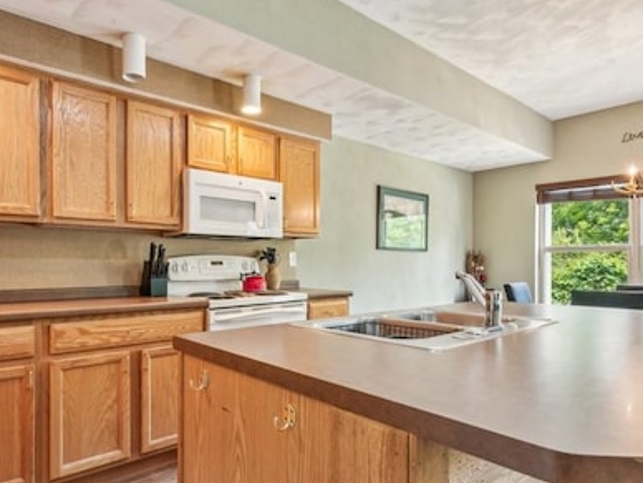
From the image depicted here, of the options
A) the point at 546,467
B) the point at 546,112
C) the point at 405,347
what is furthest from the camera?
the point at 546,112

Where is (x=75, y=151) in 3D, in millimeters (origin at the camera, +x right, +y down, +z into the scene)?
(-1357, -485, 2340)

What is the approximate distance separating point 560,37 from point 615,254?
8.57 feet

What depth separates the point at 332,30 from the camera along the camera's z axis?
2841mm

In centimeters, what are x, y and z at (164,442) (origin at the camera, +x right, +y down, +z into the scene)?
(-87, 111, 233)

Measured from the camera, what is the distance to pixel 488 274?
230 inches

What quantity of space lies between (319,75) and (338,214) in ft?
5.51

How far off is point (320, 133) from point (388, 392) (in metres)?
3.14

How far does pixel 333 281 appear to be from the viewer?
4.33 meters

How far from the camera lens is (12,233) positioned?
2314mm

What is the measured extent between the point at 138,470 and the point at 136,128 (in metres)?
1.95

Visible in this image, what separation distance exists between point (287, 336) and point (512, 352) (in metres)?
0.58

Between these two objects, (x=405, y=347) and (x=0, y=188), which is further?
(x=0, y=188)

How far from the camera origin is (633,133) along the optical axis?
486cm

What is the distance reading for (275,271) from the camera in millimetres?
3567

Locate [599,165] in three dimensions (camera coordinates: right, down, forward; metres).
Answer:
(2.83, -0.77, 5.04)

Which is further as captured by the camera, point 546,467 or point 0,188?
point 0,188

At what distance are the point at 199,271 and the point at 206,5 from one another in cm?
163

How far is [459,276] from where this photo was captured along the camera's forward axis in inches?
69.7

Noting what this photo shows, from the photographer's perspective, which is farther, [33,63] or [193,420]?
[33,63]

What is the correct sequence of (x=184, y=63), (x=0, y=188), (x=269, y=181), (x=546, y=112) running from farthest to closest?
1. (x=546, y=112)
2. (x=269, y=181)
3. (x=184, y=63)
4. (x=0, y=188)

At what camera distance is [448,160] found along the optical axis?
537cm

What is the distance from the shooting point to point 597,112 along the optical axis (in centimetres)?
507
